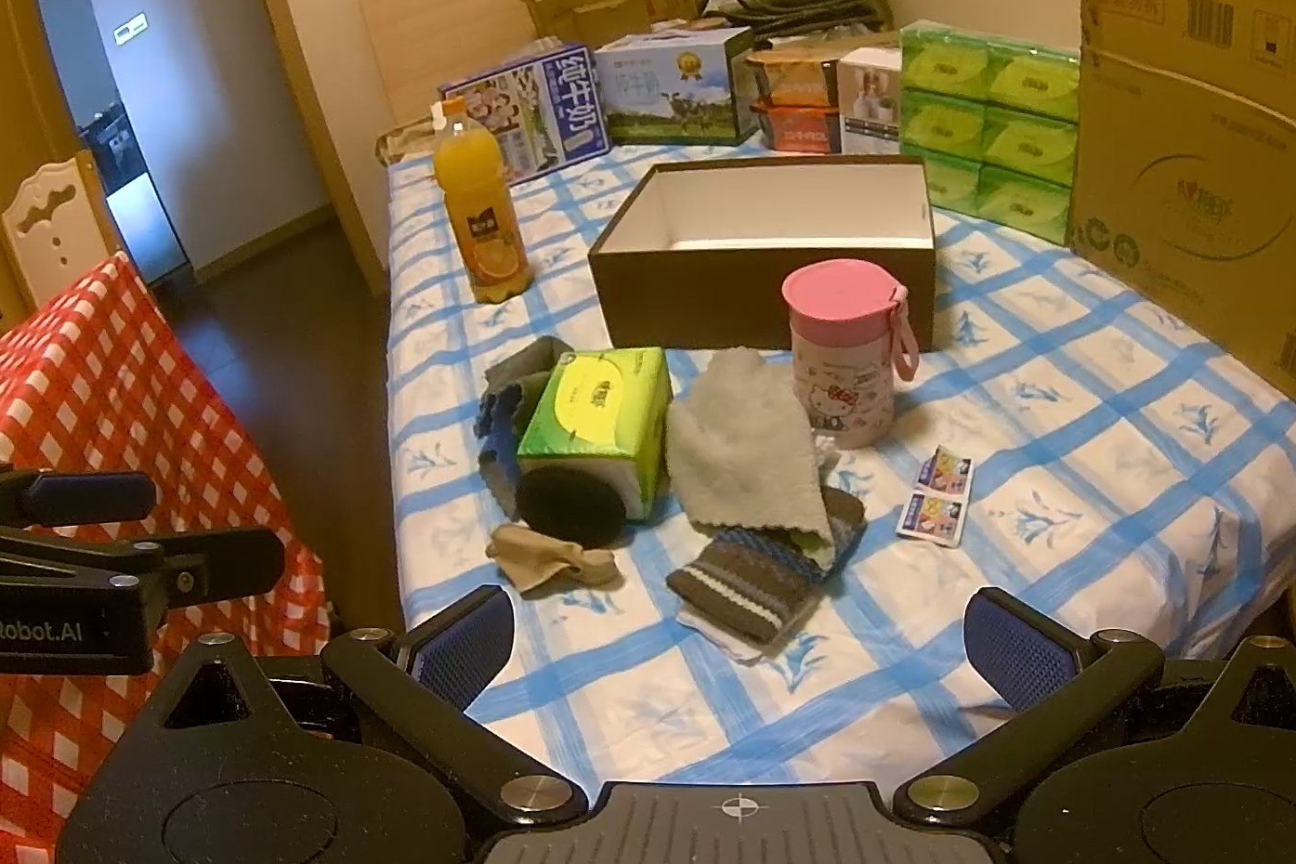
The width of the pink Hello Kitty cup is 4.0 inches.
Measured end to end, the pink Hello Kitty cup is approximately 6.2 inches.
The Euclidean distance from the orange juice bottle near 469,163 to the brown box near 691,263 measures 13.6 inches.
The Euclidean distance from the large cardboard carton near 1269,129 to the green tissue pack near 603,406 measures 25.6 inches.
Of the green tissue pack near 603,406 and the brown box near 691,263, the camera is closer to the green tissue pack.
